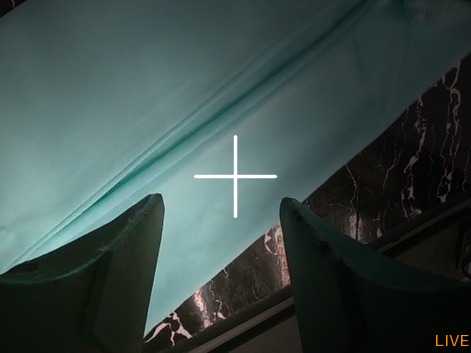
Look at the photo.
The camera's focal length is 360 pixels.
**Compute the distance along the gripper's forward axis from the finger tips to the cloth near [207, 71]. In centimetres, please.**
11.4

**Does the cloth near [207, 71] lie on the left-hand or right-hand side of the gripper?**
left

